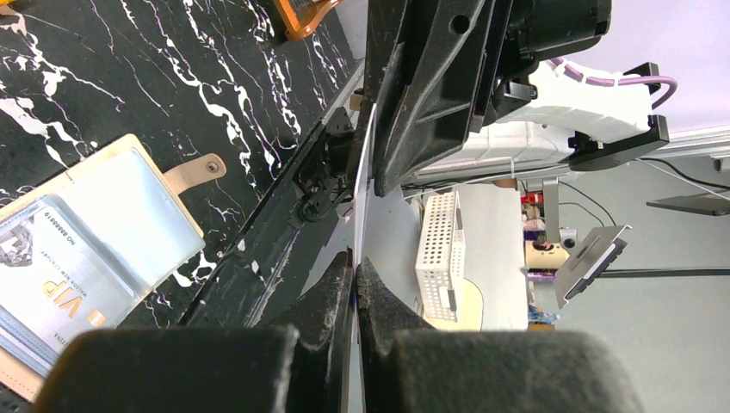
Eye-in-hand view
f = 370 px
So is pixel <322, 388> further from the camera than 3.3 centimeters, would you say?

yes

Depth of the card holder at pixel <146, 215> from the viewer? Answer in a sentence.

Looking through the camera, the card holder at pixel <146, 215> is about 28.7 centimeters away.

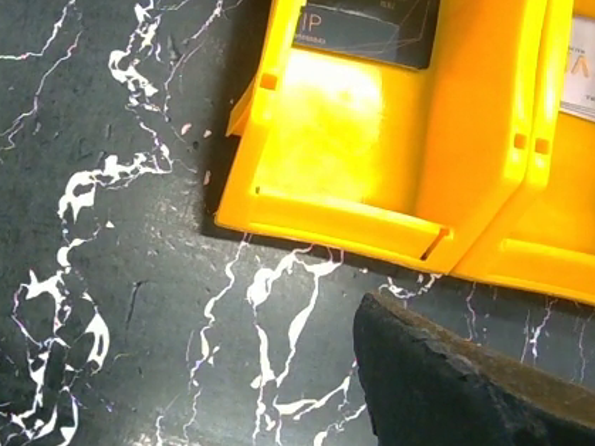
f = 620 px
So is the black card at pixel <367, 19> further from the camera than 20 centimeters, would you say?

yes

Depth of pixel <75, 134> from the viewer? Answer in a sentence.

Looking through the camera, pixel <75, 134> is about 30.5 centimeters away.

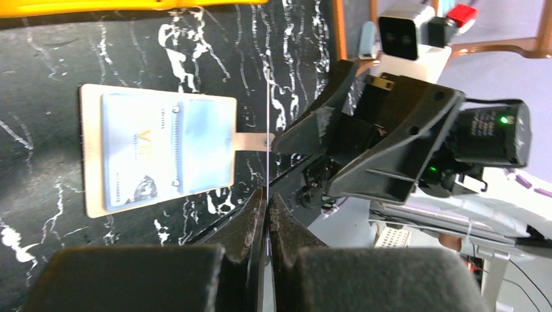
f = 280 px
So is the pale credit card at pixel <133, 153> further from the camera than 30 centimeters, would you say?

no

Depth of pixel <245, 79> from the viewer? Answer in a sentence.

Looking through the camera, pixel <245, 79> is about 34.1 centimeters away.

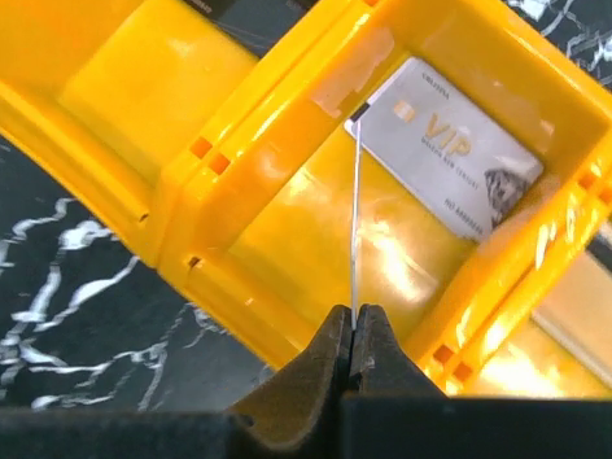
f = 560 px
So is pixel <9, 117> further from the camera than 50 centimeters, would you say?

no

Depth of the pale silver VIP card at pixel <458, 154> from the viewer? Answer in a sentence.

Looking through the camera, the pale silver VIP card at pixel <458, 154> is about 28.5 centimeters away.

